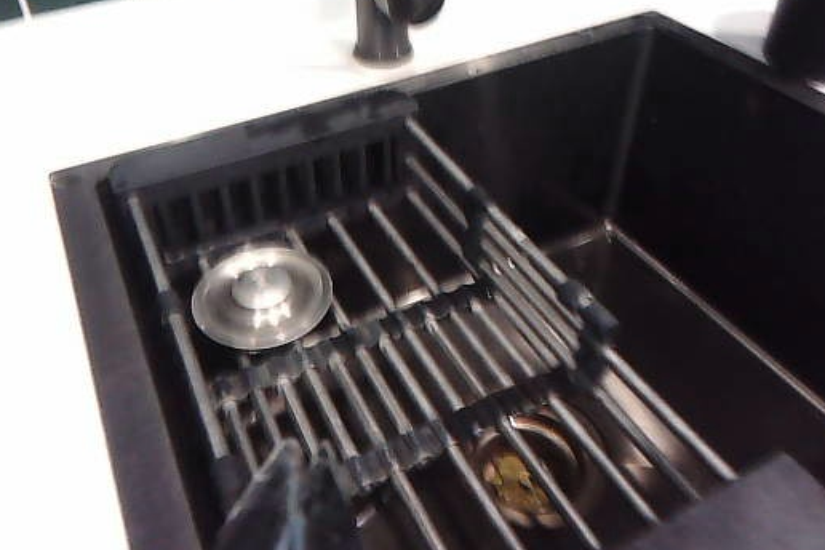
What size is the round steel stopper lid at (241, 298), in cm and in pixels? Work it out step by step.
Actual span ~ 8.5 cm
Edge pixels: (192, 298), (330, 298)
Span in the image = 330 - 192 = 138 px
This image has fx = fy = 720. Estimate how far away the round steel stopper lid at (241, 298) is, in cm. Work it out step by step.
Distance from the camera = focal length * actual span / span in the image = 720 * 8.5 / 138 = 44.3 cm
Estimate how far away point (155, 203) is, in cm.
45.9
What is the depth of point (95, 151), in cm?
48.7
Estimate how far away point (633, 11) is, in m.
0.639
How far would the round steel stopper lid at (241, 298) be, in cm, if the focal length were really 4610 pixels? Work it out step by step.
Distance from the camera = focal length * actual span / span in the image = 4610 * 8.5 / 138 = 283.9 cm
